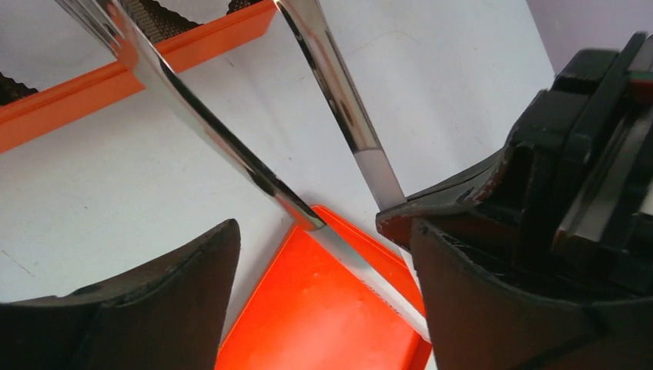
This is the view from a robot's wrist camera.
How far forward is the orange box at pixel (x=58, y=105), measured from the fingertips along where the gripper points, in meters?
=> 0.089 m.
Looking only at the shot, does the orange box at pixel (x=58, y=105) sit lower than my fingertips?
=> No.
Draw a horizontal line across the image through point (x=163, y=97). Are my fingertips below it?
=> Yes.
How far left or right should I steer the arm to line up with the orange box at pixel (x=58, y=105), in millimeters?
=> 168 mm left.
